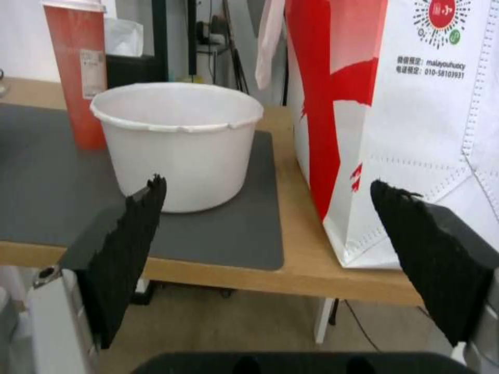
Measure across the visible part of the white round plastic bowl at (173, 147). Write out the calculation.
Real span ≈ 17.9 cm
Opposite edges: (108, 147), (250, 147)
Span in the image = 250 − 108 = 142 px
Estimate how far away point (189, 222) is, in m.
0.32
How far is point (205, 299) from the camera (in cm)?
125.5
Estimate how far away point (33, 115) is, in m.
0.58
